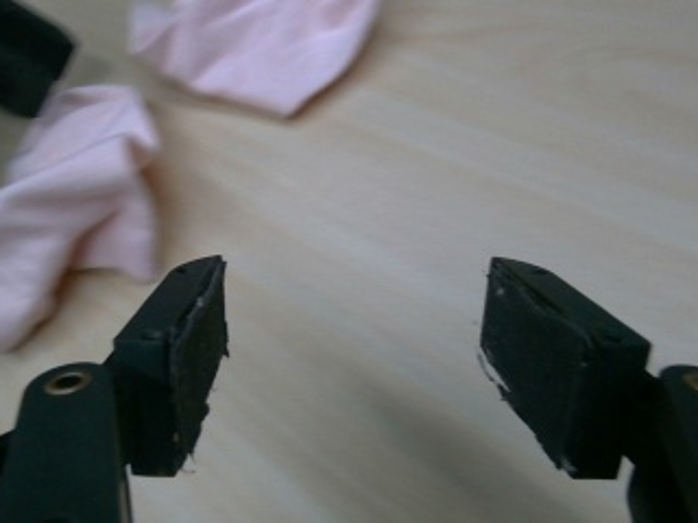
Which is the more distant of point (350,399) and point (271,140)? Between point (350,399) and point (271,140), the one lying at greater depth is point (271,140).
Work out how far point (40,223) is from the camera's viewpoint. The range from the camera to point (40,223) is 0.182m.
Let me know the depth of point (49,221). Measured from the camera, point (49,221) is 0.182m away.
Determine whether point (365,59) is positioned at a distance of less than 0.3m from the camera. Yes.
How far are point (271,140) and point (365,59) from each other? From point (271,140) to point (365,59) it is 0.060m.
Please tell me the depth of point (18,391) as seen from the camera. The distance from the camera to point (18,391) is 0.169m.
